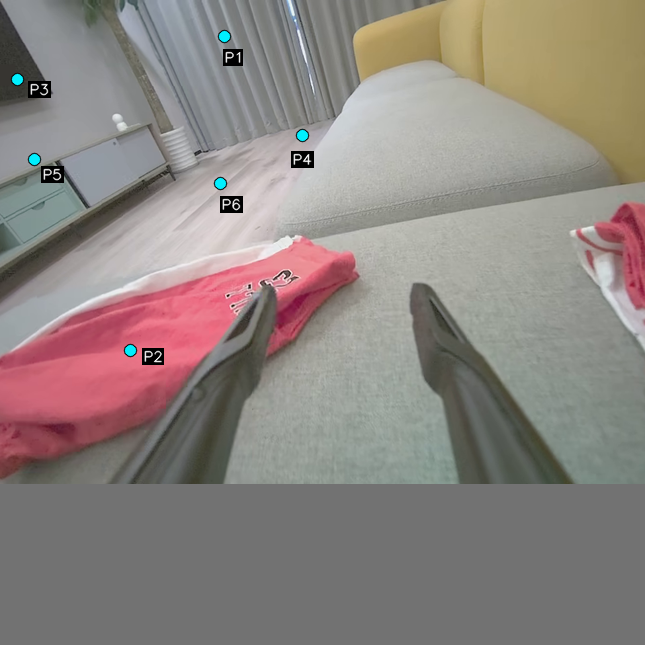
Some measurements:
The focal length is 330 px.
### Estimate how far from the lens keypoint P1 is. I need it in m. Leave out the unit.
3.39

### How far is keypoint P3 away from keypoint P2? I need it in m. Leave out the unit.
2.78

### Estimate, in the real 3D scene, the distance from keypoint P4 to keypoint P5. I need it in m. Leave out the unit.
1.98

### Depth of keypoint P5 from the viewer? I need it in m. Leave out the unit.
2.21

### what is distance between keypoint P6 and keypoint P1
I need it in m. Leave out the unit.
1.85

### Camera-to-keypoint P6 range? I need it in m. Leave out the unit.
2.45

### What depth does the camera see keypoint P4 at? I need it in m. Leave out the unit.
3.15

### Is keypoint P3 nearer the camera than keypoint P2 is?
No.

